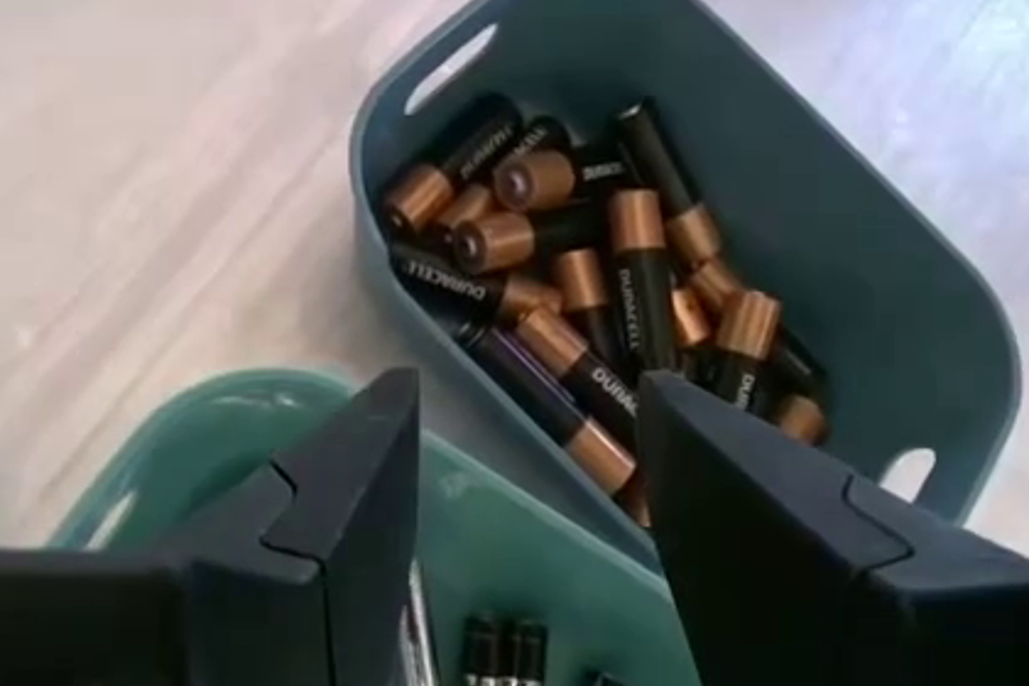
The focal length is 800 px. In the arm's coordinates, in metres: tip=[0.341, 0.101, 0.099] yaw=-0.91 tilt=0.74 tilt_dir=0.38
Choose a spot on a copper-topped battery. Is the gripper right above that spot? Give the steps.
Copper-topped battery: pixel (542, 331)
Going straight down, the gripper lands at: (441, 446)
Offset right in the image ≈ 0.034 m
Offset up in the image ≈ 0.032 m
Image right, in the arm's axes = (cos(yaw), sin(yaw)) = (cos(-0.91), sin(-0.91)) = (0.614, -0.790)
Image up, in the arm's axes = (-sin(yaw), cos(yaw)) = (0.790, 0.614)
Move = offset right × image right + offset up × image up = 0.034 × (0.614, -0.790) + 0.032 × (0.790, 0.614) = (0.046, -0.007) m
Target = tip + move = (0.341, 0.101) + (0.046, -0.007) = (0.387, 0.094) m
Distance to move = √(0.046² + (-0.007)²) = 0.047 m
Lined up (within 0.02 m)? 0.047 ≥ 0.02, so no
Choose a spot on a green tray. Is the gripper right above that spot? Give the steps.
Green tray: pixel (515, 564)
Going straight down, the gripper lands at: (441, 446)
Offset right in the image ≈ 0.026 m
Offset up in the image ≈ -0.020 m
Image right, in the arm's axes = (cos(yaw), sin(yaw)) = (cos(-0.91), sin(-0.91)) = (0.614, -0.790)
Image up, in the arm's axes = (-sin(yaw), cos(yaw)) = (0.790, 0.614)
Move = offset right × image right + offset up × image up = 0.026 × (0.614, -0.790) + (-0.020) × (0.790, 0.614) = (0.000, -0.033) m
Target = tip + move = (0.341, 0.101) + (0.000, -0.033) = (0.341, 0.068) m
Distance to move = √(0.000² + (-0.033)²) = 0.033 m
Lined up (within 0.02 m)? 0.033 ≥ 0.02, so no
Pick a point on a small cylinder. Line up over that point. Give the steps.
Small cylinder: pixel (746, 336)
Going straight down, the gripper lands at: (441, 446)
Offset right in the image ≈ 0.092 m
Offset up in the image ≈ 0.035 m
Image right, in the arm's axes = (cos(yaw), sin(yaw)) = (cos(-0.91), sin(-0.91)) = (0.614, -0.790)
Image up, in the arm's axes = (-sin(yaw), cos(yaw)) = (0.790, 0.614)
Move = offset right × image right + offset up × image up = 0.092 × (0.614, -0.790) + 0.035 × (0.790, 0.614) = (0.084, -0.051) m
Target = tip + move = (0.341, 0.101) + (0.084, -0.051) = (0.425, 0.050) m
Distance to move = √(0.084² + (-0.051)²) = 0.098 m
Lined up already (within 0.02 m)? 0.098 ≥ 0.02, so no
